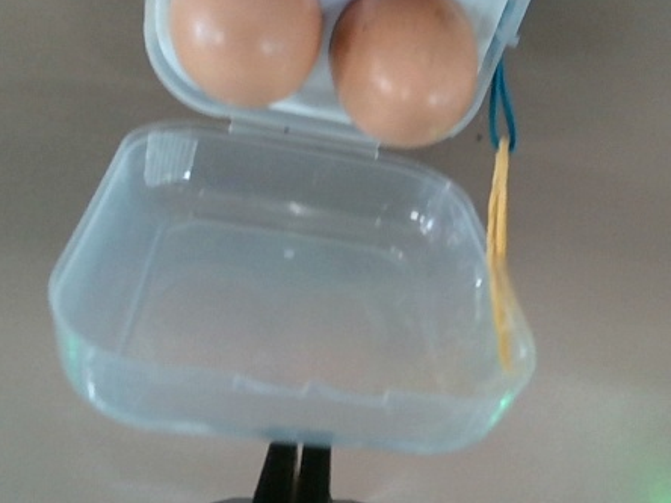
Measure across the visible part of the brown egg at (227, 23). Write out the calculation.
True size ~ 4.1 cm
Endpoints: (170, 23), (321, 23)
Size in pixels = 321 - 170 = 151 px
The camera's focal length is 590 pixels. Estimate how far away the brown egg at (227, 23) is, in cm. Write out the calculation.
Distance from the camera = focal length * true size / size in pixels = 590 * 4.1 / 151 = 16.0 cm
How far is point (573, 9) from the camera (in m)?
0.19
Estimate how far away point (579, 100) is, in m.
0.21
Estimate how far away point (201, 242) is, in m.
0.20
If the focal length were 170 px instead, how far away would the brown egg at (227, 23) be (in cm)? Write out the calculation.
Distance from the camera = focal length * true size / size in pixels = 170 * 4.1 / 151 = 4.6 cm
